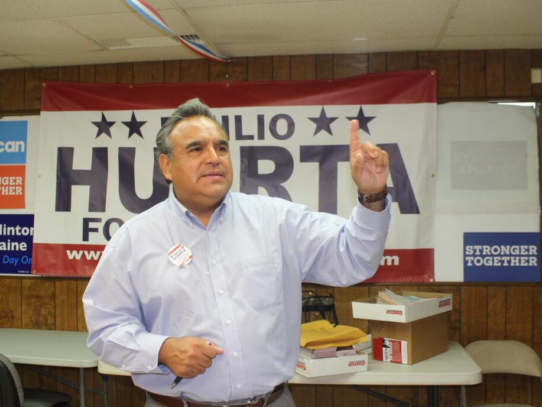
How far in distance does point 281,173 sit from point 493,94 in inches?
58.7

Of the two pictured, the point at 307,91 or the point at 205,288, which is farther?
the point at 307,91

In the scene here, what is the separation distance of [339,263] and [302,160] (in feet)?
6.14

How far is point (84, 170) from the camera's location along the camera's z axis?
11.5 ft

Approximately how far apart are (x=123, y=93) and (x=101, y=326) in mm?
2387

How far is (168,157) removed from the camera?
165cm

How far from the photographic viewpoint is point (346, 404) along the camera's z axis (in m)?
3.29

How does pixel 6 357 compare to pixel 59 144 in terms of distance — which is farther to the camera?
pixel 59 144

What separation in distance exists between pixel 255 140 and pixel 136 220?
186 centimetres

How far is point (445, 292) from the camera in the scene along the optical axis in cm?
325

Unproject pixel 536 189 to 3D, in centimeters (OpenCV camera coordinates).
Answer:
(172, -9, 322)

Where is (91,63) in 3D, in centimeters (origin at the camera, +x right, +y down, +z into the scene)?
(-129, -101, 354)

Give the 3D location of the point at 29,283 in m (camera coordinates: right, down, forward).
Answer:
(-1.76, 0.58, 3.57)

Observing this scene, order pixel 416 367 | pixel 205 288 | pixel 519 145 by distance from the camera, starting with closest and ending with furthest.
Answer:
1. pixel 205 288
2. pixel 416 367
3. pixel 519 145

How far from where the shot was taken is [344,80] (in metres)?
3.32

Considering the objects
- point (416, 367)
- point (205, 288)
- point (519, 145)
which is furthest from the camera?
point (519, 145)

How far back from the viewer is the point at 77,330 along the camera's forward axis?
3485mm

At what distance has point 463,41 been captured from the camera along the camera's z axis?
3.13 m

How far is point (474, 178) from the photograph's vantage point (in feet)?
10.7

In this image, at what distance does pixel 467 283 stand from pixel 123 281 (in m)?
2.46

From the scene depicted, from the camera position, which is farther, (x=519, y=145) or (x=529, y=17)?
(x=519, y=145)

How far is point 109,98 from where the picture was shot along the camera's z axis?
11.5ft

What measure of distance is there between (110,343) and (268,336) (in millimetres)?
465
